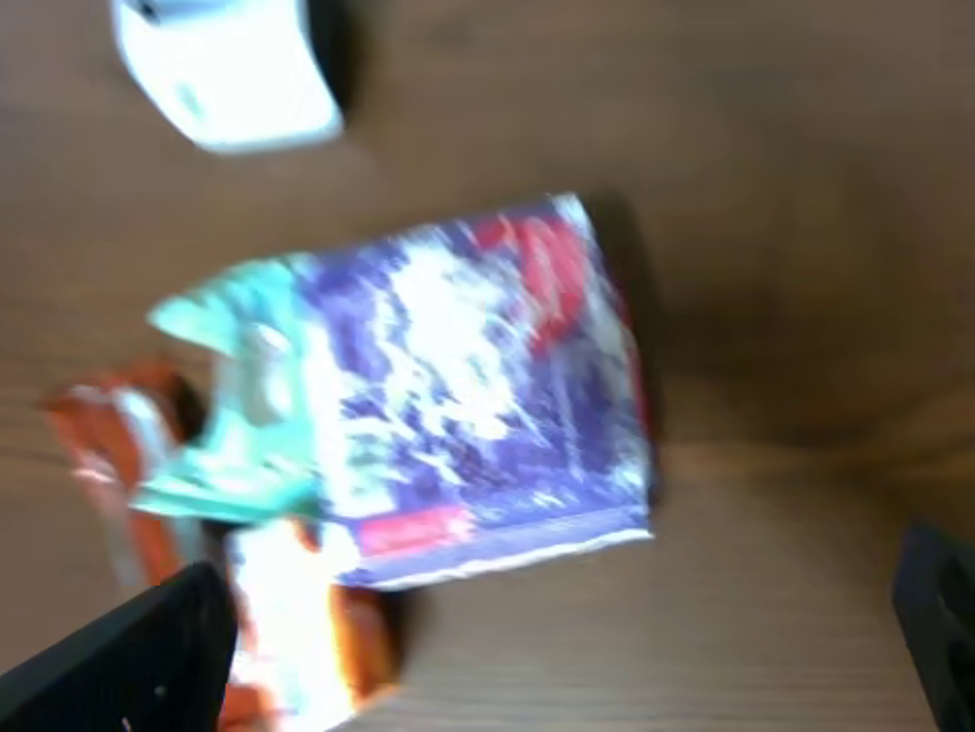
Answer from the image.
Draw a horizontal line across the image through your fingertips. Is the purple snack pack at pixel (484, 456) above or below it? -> above
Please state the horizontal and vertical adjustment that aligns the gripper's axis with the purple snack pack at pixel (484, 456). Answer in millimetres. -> 21 mm left; 50 mm down
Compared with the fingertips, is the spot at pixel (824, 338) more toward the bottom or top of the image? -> top
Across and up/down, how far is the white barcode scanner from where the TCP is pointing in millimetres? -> 150 mm left; 74 mm up
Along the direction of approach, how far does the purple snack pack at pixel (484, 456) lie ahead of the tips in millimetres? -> 118 mm
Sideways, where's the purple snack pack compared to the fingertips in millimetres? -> 21 mm left
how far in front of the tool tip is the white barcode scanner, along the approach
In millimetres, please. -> 254 mm
